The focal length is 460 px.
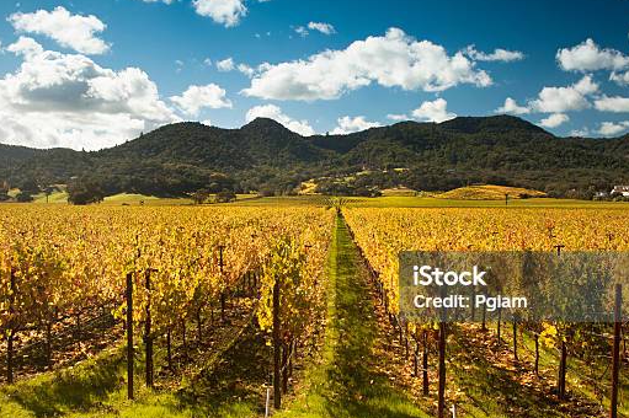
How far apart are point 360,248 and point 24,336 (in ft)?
81.9

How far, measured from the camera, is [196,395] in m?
11.6

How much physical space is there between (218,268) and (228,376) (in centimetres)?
661

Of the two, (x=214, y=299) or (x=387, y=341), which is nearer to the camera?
(x=387, y=341)

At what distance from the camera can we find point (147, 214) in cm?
5083

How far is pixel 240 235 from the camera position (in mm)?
25246

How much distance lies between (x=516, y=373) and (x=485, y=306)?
1949mm

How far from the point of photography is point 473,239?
700 inches

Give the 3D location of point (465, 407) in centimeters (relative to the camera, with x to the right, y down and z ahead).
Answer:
(352, 462, 1065)

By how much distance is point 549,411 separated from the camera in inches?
406

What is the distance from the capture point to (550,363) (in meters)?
13.2

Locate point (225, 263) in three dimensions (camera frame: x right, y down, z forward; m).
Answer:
(-3.75, 2.33, 19.76)

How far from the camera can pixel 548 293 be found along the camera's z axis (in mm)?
11985

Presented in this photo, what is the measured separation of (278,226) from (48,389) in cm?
2244

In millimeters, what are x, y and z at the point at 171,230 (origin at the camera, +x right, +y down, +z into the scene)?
(-8740, 1331, 28639)

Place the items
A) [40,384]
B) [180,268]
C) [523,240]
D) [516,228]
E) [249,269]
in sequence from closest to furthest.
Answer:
[40,384] < [180,268] < [523,240] < [249,269] < [516,228]

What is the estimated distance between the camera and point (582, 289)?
11.7 meters

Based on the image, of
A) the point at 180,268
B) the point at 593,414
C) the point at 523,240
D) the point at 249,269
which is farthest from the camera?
the point at 249,269

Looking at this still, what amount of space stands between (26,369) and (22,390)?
1.98 meters

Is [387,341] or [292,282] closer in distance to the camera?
[292,282]

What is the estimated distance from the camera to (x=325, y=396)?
11.4 meters

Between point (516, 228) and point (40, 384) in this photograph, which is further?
point (516, 228)

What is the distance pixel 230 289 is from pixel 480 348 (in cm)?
1077
